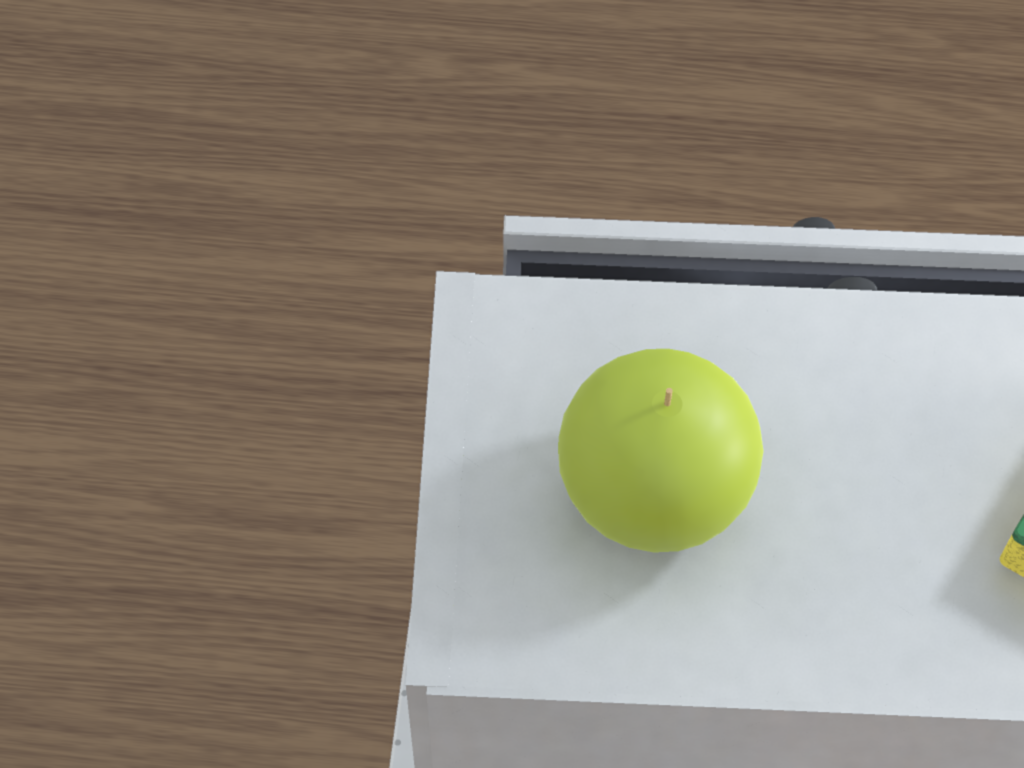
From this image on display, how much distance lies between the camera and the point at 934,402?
33.33 inches

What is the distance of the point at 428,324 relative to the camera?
2377 millimetres

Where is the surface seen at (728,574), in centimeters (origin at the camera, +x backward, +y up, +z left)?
(-80.4, -7.9, -9.0)

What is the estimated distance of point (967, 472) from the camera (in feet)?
2.72

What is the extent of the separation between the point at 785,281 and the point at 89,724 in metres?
1.30

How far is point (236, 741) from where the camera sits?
2108mm

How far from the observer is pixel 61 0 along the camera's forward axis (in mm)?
2632

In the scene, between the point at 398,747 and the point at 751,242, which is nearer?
the point at 751,242

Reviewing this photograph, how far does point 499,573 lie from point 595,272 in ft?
0.96

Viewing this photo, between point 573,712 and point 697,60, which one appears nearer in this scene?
point 573,712

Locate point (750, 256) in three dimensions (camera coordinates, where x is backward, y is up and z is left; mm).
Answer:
(-1050, 69, -129)

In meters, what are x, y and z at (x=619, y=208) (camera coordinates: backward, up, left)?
(-2.467, 0.224, -0.137)

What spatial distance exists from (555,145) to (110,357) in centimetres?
63.3

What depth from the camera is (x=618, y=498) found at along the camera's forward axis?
2.486 ft

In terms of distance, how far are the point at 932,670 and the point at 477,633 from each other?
0.18 m

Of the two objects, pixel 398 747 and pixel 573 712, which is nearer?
pixel 573 712

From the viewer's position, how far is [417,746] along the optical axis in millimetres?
841

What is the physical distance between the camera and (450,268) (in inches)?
95.23

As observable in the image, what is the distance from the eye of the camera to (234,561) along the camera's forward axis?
2.21 metres

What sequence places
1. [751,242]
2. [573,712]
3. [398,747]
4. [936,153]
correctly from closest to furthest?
[573,712] < [751,242] < [398,747] < [936,153]

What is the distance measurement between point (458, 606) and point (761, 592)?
12.5 centimetres

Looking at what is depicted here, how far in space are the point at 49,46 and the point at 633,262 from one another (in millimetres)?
1731

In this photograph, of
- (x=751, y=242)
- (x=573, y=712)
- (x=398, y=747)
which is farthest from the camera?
(x=398, y=747)
